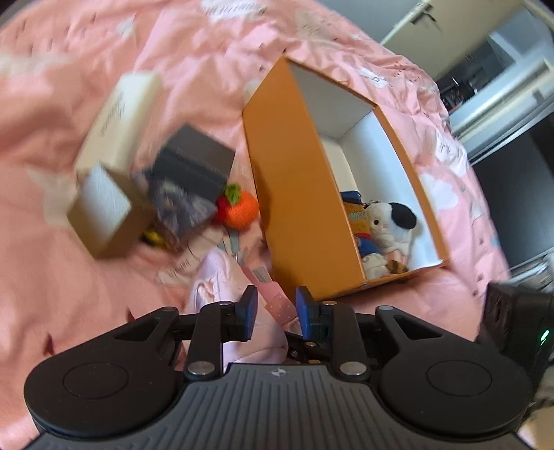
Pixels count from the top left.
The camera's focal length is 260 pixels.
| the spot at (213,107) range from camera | 12.6 in. |
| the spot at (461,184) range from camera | 17.3 in. |
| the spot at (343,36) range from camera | 30.4 in. |
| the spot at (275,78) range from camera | 11.3 in. |
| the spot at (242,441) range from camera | 1.5 in. |
